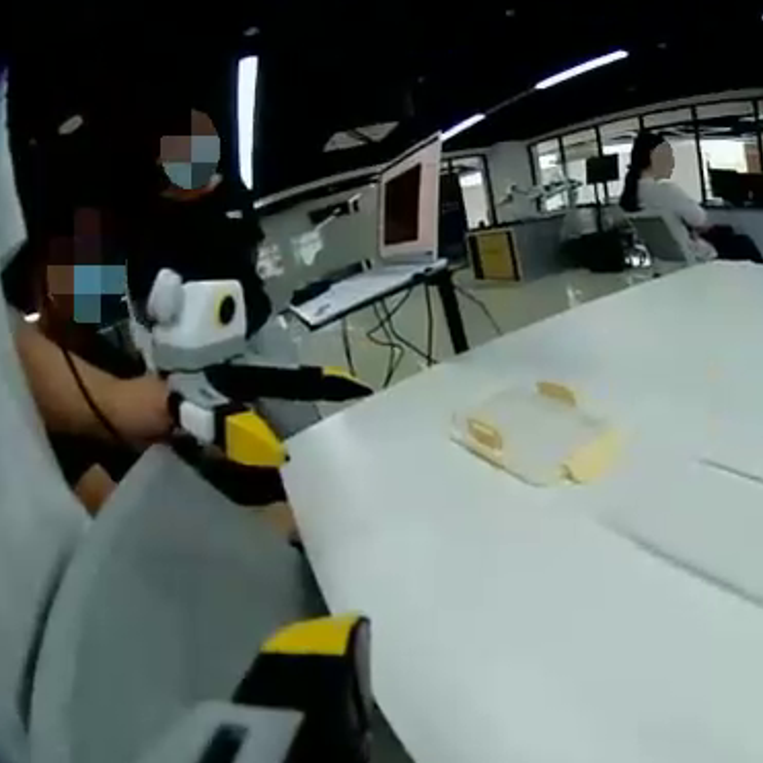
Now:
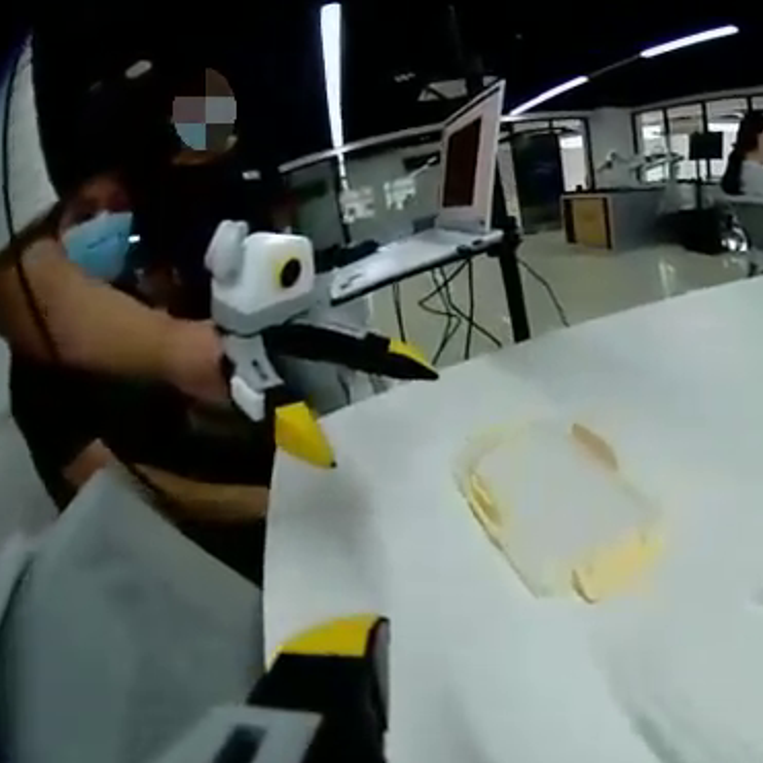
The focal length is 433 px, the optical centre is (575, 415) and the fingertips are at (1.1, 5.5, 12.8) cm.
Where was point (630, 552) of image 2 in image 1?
[598, 450]
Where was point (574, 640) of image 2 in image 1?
[574, 505]
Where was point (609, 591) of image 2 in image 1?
[593, 475]
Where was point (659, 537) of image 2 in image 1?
[616, 440]
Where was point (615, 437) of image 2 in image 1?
[574, 384]
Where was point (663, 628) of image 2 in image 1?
[636, 487]
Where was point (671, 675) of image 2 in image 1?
[651, 511]
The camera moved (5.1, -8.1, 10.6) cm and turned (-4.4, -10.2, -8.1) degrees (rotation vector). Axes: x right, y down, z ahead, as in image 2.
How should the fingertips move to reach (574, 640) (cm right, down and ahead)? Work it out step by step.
Same point in image 1: (574, 505)
Lens distortion: too large to triangulate
Depth by eye ≈ 22.3 cm
Right of the camera ≈ 0.0 cm
Down from the camera ≈ 12.8 cm
Offset = (right, down, depth) − fingertips = (0.0, 12.8, 22.3) − (1.1, 5.5, 12.8) = (-1.1, 7.3, 9.5) cm
Between the fingers? no
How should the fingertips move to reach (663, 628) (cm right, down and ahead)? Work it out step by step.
Same point in image 1: (636, 487)
Lens distortion: too large to triangulate
Depth by eye ≈ 22.3 cm
Right of the camera ≈ 5.0 cm
Down from the camera ≈ 12.2 cm
Offset = (right, down, depth) − fingertips = (5.0, 12.2, 22.3) − (1.1, 5.5, 12.8) = (3.9, 6.7, 9.5) cm
Between the fingers? no
